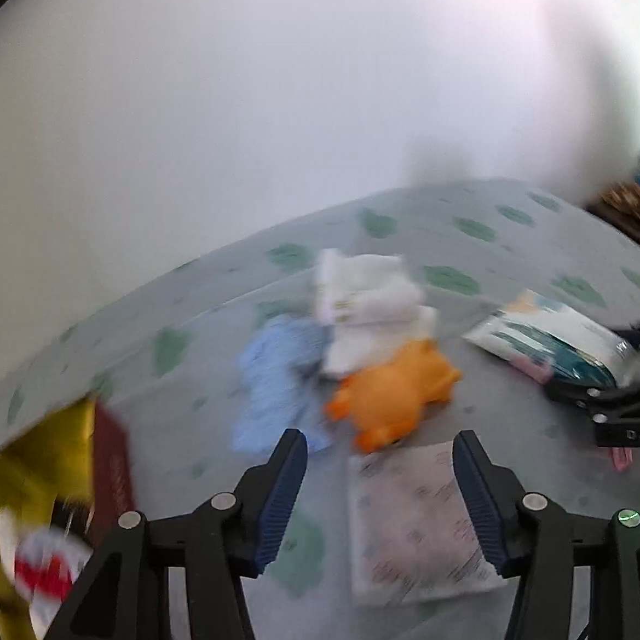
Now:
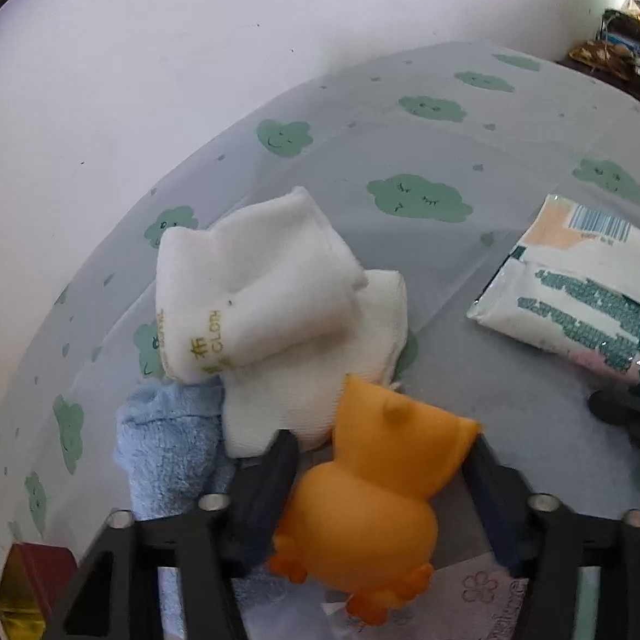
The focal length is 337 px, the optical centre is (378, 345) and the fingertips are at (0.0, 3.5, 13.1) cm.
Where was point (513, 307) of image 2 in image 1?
[489, 335]
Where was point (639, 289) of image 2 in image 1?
[561, 333]
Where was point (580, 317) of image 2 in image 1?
[523, 341]
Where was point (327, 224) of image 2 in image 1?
[408, 275]
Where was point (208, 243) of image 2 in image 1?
[349, 264]
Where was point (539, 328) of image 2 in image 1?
[500, 344]
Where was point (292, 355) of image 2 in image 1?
[377, 329]
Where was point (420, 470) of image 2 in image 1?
[425, 378]
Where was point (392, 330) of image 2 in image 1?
[427, 332]
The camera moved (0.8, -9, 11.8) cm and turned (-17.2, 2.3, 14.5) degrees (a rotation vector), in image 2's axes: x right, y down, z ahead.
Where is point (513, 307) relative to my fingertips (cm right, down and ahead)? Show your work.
Same point in image 1: (489, 335)
Lens distortion: small
With the camera's turn undone = (489, 335) rotated by (17.2, -2.3, -14.5) degrees = (462, 203)
Shift in y = 203 - 307 = -104 px
Pixels from centre = 203 - 345 = -142 px
Depth = (focal length * move down - pixels from centre * move ahead) / shift = (337 * (-9) - (-142) * 11.8) / (-104) = (-3033 - (-1675.6)) / (-104) = -1357.4 / (-104) = 13.1 cm
Right of the camera ≈ 5.5 cm
Down from the camera ≈ -1.5 cm
From the fingertips = (right, down, depth) - fingertips = (5.5, -1.5, 13.1) - (0.0, 3.5, 13.1) = (5.5, -5.0, 0.0) cm
Between the fingers? no
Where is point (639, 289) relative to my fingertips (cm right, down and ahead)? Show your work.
Same point in image 1: (561, 333)
Lens distortion: large, but it mostly cancels out here
With the camera's turn undone = (561, 333) rotated by (17.2, -2.3, -14.5) degrees = (535, 182)
Shift in y = 182 - 289 = -107 px
Pixels from centre = 182 - 345 = -163 px
Depth = (focal length * move down - pixels from centre * move ahead) / shift = (337 * (-9) - (-163) * 11.8) / (-107) = (-3033 - (-1923.4)) / (-107) = -1109.6 / (-107) = 10.4 cm
Right of the camera ≈ 10.4 cm
Down from the camera ≈ -2.2 cm
From the fingertips = (right, down, depth) - fingertips = (10.4, -2.2, 10.4) - (0.0, 3.5, 13.1) = (10.4, -5.7, -2.7) cm
Between the fingers? no
